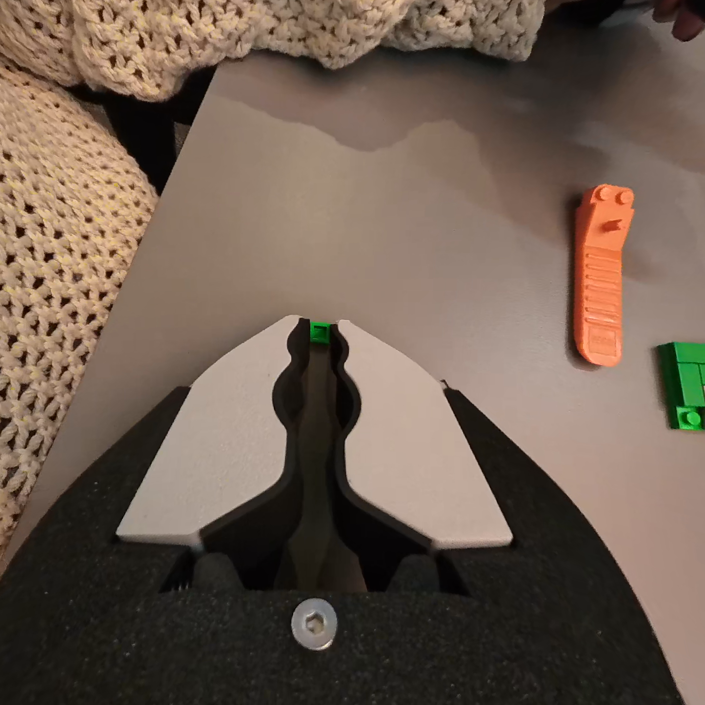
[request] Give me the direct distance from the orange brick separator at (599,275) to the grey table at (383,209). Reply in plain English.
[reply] That's roughly 0.088 m.
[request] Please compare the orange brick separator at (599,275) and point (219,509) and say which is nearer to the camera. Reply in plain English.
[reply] Should be point (219,509).
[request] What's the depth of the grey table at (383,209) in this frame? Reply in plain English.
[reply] Maybe 0.164 m.
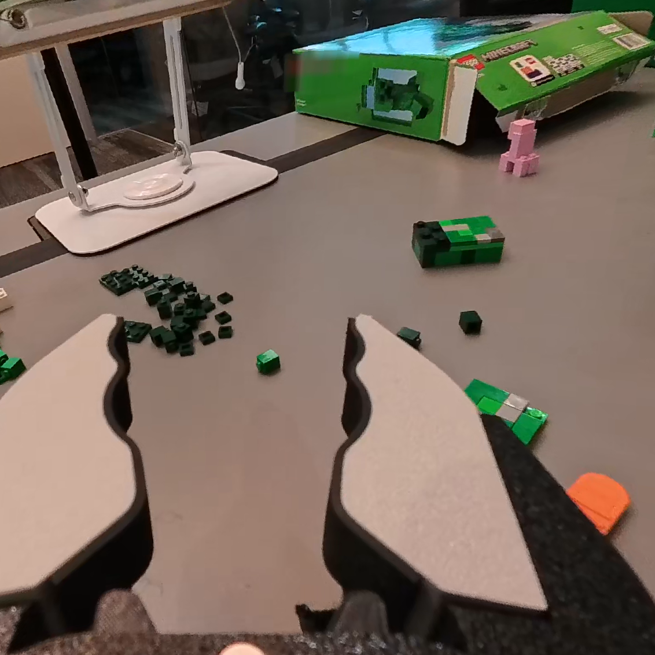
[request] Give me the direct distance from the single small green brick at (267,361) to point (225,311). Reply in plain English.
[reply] That's roughly 0.064 m.
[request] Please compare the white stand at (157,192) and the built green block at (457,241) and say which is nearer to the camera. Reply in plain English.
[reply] Should be the built green block.
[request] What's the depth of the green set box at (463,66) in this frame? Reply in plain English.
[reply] Maybe 0.463 m.
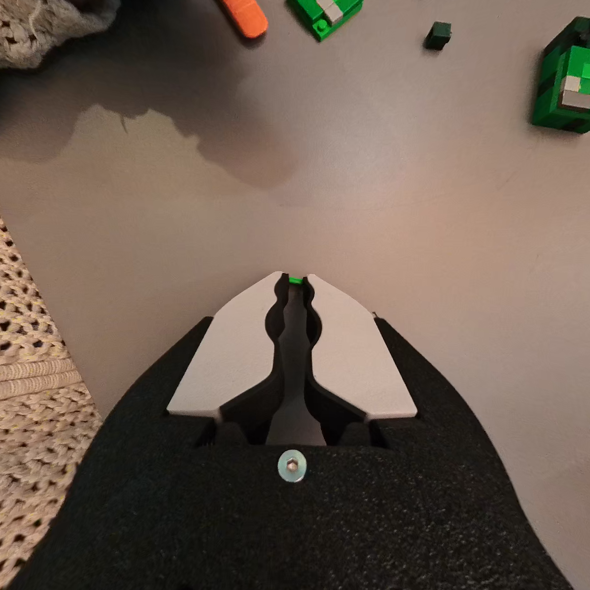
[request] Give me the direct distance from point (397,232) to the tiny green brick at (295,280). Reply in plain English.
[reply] That's roughly 0.068 m.
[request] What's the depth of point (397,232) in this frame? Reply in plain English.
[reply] Maybe 0.148 m.
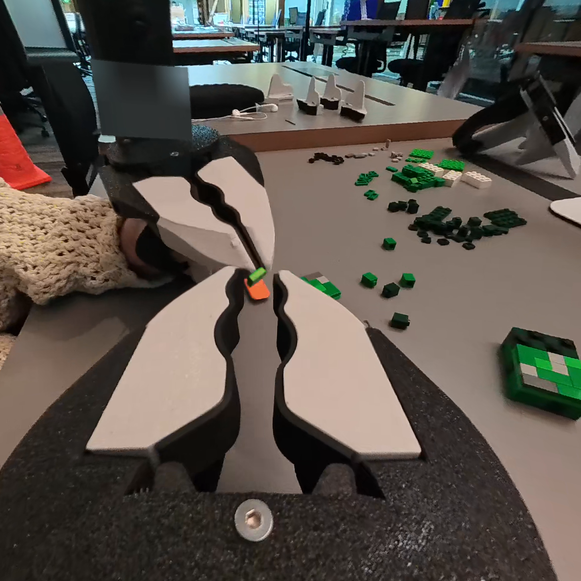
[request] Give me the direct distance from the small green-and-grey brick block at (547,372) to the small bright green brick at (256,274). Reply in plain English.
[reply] That's roughly 0.180 m.
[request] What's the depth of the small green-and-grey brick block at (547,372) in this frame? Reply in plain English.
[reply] Maybe 0.202 m.
